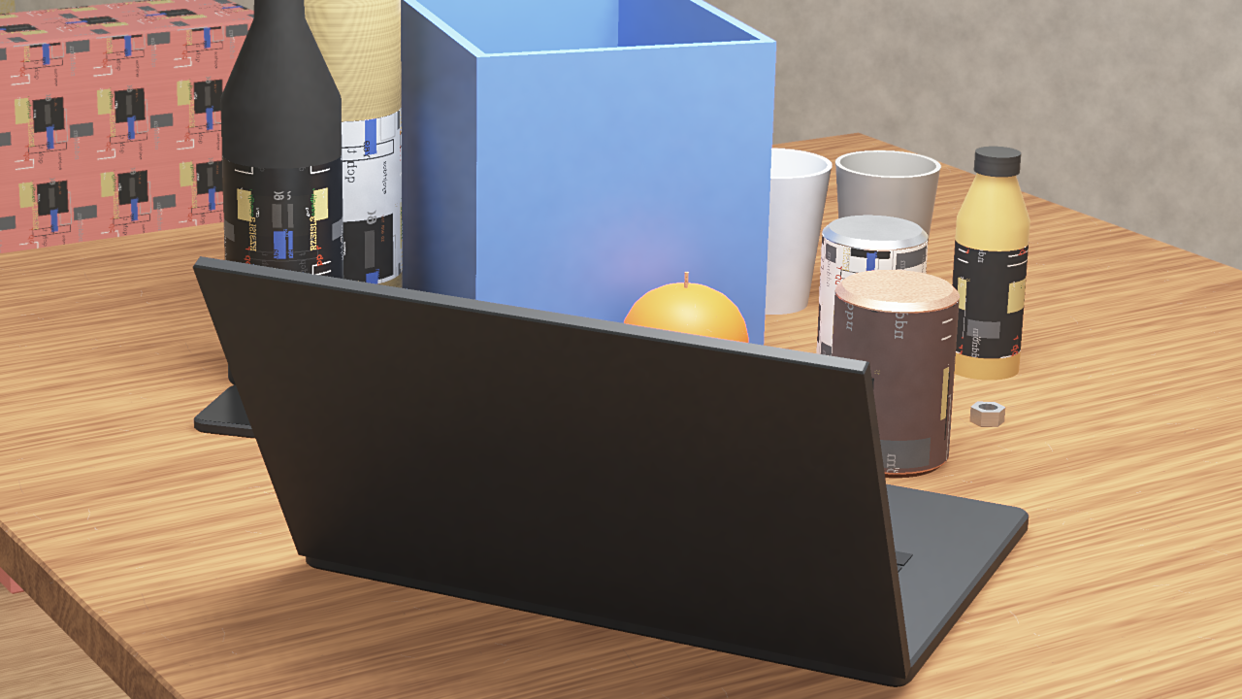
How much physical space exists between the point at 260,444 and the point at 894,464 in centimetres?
40.3

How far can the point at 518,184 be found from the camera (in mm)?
1668

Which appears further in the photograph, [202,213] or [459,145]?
[202,213]

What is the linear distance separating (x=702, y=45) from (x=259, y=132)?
0.286 m

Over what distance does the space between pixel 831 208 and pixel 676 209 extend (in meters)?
0.449

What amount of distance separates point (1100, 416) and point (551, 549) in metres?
0.492

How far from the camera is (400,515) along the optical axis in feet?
4.479

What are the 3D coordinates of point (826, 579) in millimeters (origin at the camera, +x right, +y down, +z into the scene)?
(99, 110, 1267)

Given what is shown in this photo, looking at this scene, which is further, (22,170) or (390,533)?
(22,170)

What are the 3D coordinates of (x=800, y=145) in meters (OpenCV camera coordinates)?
(0.159, -0.181, 2.331)

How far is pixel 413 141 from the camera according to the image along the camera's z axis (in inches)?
71.01

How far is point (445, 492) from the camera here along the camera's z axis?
1335 mm

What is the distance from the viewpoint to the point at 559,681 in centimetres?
130.5

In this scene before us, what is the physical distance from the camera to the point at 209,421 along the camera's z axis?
1.617 meters

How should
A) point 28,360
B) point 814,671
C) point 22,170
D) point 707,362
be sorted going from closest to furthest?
point 707,362, point 814,671, point 28,360, point 22,170

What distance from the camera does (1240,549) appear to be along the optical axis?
1481mm

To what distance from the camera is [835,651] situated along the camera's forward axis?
4.281 feet
